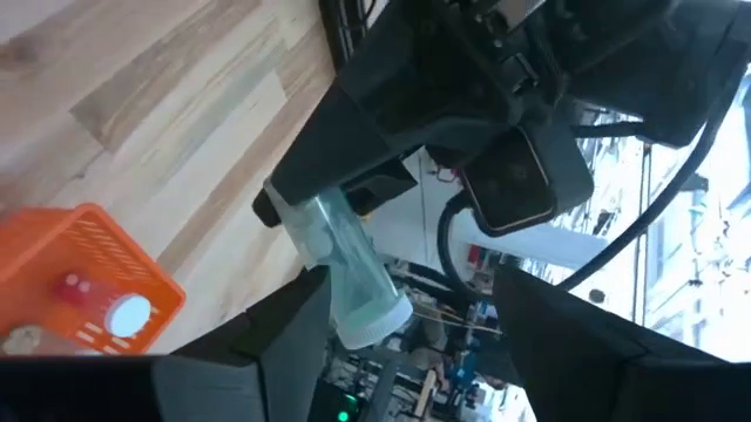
<question>In which vertical direction, as seen in the image, should the gripper move to get farther from the white cap @ 129,314?
1. up
2. down</question>
<answer>1</answer>
<question>Keeping the gripper fixed, which way in the image must the basket @ 102,247 be moved to line up with it: left or right?
1. left
2. right</question>
<answer>2</answer>
<question>What displacement of the basket @ 102,247, in camera-frame left/right, up/down and forward/back, would make it coincide with the white cap @ 129,314?
1. left 0.023 meters, up 0.041 meters, back 0.008 meters
2. left 0.023 meters, down 0.041 meters, back 0.008 meters
3. right 0.023 meters, up 0.041 meters, back 0.008 meters
4. right 0.023 meters, down 0.041 meters, back 0.008 meters</question>
<answer>4</answer>
